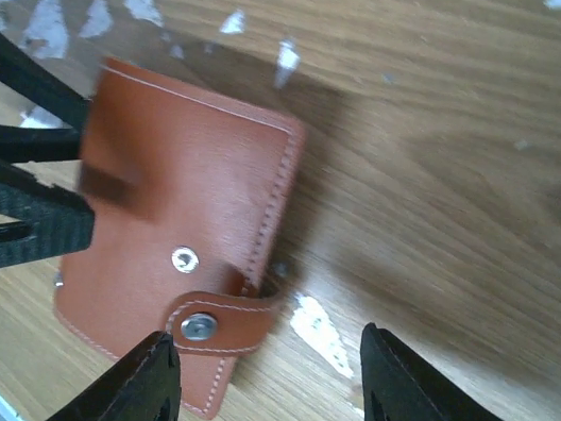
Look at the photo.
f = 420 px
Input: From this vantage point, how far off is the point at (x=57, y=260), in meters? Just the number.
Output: 0.189
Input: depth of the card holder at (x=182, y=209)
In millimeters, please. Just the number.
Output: 127
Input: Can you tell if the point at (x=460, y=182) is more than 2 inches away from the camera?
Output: yes
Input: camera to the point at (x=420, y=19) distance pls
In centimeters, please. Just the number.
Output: 11.4
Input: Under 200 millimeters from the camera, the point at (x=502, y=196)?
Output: yes
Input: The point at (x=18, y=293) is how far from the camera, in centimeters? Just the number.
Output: 20.5
